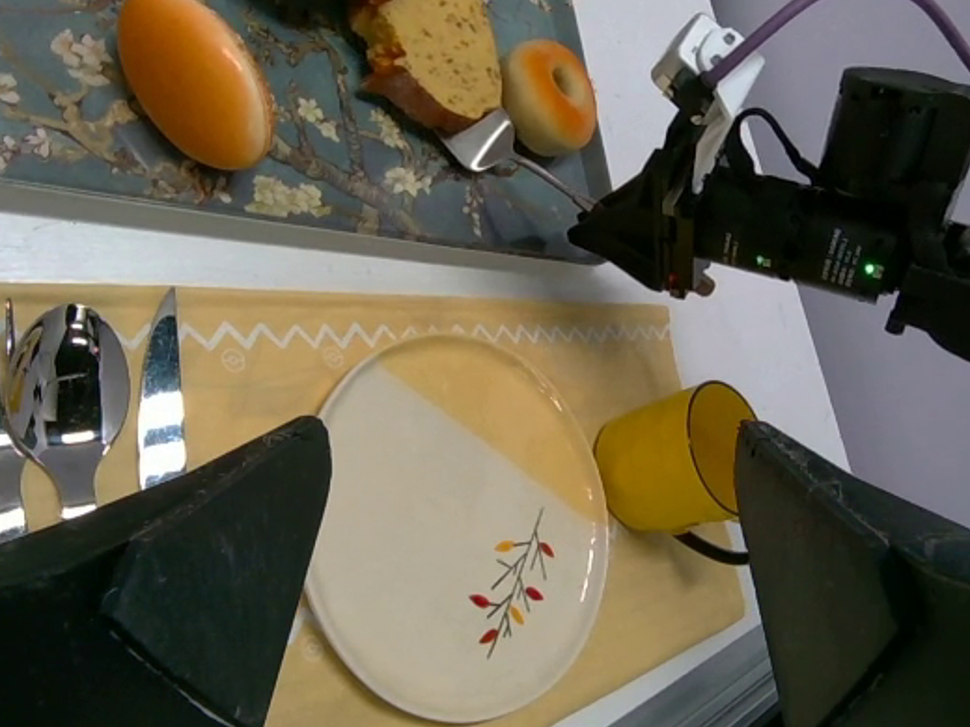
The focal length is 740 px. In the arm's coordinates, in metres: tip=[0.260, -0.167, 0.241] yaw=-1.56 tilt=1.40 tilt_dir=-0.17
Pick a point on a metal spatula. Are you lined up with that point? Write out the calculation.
Metal spatula: pixel (484, 146)
Going straight down, the gripper lands at: (151, 560)
Offset right in the picture ≈ 0.129 m
Offset up in the picture ≈ 0.271 m
Picture right, in the arm's axes = (cos(yaw), sin(yaw)) = (cos(-1.56), sin(-1.56)) = (0.011, -1.000)
Picture up, in the arm's axes = (-sin(yaw), cos(yaw)) = (1.000, 0.011)
Move = offset right · picture right + offset up · picture up = 0.129 · (0.011, -1.000) + 0.271 · (1.000, 0.011) = (0.272, -0.126) m
New position = tip + move = (0.260, -0.167) + (0.272, -0.126) = (0.532, -0.293) m
Length of the move = √(0.272² + (-0.126)²) = 0.300 m
Lined up (within 0.02 m)? 0.300 ≥ 0.02, so no
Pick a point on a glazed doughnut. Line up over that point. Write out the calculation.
Glazed doughnut: pixel (551, 105)
Going straight down, the gripper lands at: (151, 560)
Offset right in the picture ≈ 0.169 m
Offset up in the picture ≈ 0.319 m
Picture right, in the arm's axes = (cos(yaw), sin(yaw)) = (cos(-1.56), sin(-1.56)) = (0.011, -1.000)
Picture up, in the arm's axes = (-sin(yaw), cos(yaw)) = (1.000, 0.011)
Move = offset right · picture right + offset up · picture up = 0.169 · (0.011, -1.000) + 0.319 · (1.000, 0.011) = (0.321, -0.165) m
New position = tip + move = (0.260, -0.167) + (0.321, -0.165) = (0.581, -0.332) m
Length of the move = √(0.321² + (-0.165)²) = 0.361 m
Lined up before the move (within 0.02 m)? 0.361 ≥ 0.02, so no
